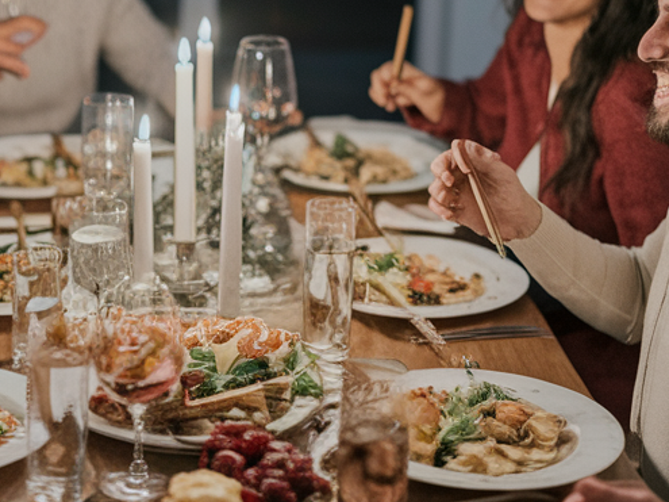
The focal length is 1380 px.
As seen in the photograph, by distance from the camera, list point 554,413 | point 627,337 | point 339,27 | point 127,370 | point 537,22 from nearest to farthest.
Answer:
1. point 127,370
2. point 554,413
3. point 627,337
4. point 537,22
5. point 339,27

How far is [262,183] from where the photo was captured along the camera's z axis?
256 centimetres

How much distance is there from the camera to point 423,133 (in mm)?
3316

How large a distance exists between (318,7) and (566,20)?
3307mm

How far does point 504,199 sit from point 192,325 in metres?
0.60

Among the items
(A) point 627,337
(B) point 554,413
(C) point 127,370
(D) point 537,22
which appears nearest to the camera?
(C) point 127,370

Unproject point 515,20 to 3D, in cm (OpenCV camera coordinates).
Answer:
(42, -54, 333)

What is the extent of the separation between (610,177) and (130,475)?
137 centimetres

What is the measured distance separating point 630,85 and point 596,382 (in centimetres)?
61

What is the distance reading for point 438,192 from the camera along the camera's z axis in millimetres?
2162

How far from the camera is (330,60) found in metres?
6.20

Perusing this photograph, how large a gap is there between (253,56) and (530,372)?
915 mm

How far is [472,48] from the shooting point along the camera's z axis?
17.1 ft

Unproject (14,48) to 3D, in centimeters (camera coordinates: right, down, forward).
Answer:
(-69, -44, 294)

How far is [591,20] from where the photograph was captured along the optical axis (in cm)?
288

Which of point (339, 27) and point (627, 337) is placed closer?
point (627, 337)

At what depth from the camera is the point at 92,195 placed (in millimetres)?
2290

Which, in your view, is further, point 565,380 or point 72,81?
point 72,81

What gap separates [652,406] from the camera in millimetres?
1940

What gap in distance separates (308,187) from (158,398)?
4.60ft

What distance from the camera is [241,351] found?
1747mm

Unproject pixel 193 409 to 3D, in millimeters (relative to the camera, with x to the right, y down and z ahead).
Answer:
(-162, 182, 1587)

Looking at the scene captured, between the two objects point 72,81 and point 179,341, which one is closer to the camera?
point 179,341
